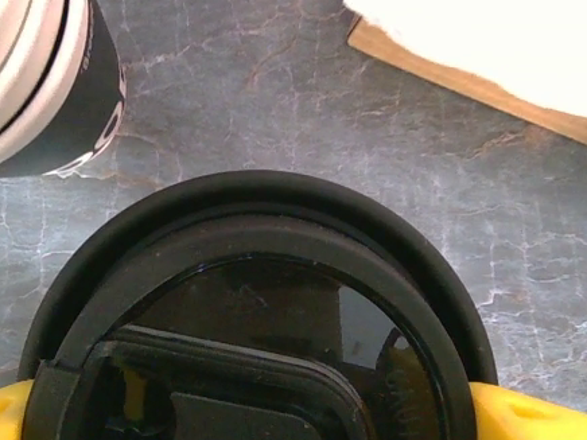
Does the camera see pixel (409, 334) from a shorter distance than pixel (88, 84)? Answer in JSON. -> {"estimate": true}
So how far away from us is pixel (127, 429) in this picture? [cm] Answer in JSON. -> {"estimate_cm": 8.2}
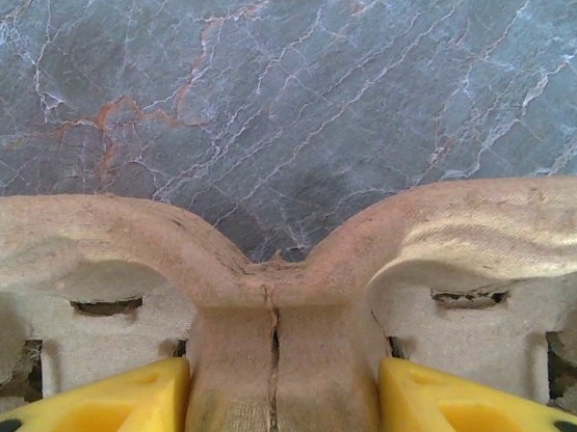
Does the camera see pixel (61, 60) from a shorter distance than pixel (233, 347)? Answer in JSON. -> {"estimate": false}
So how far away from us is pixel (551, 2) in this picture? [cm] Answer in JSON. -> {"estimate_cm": 13.7}
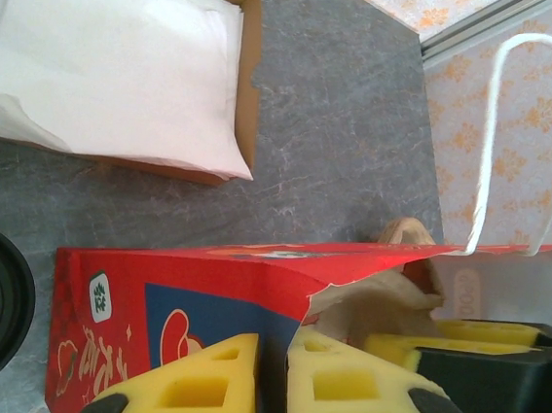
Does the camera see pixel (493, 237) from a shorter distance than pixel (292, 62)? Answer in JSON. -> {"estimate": false}
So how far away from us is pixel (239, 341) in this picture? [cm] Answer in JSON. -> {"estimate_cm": 8.3}
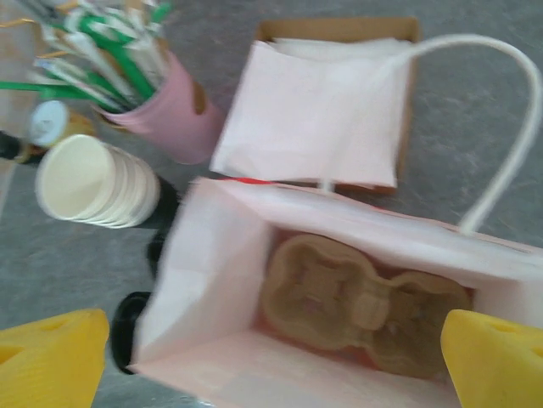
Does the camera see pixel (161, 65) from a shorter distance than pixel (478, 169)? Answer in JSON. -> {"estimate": true}
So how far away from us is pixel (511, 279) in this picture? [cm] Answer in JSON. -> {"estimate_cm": 24.8}
